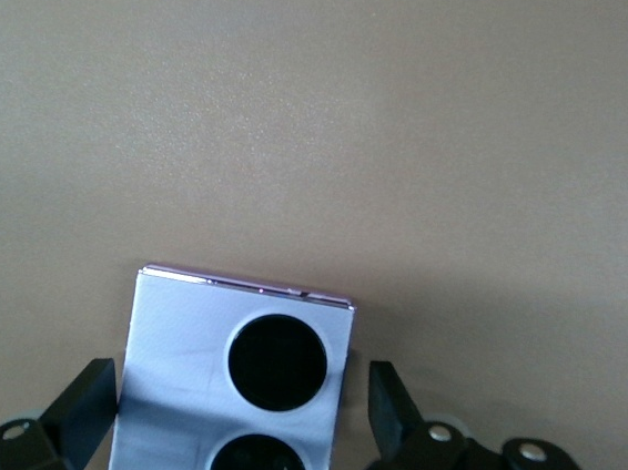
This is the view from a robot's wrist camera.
fingertip distance (the lavender-white phone) - 2.3 cm
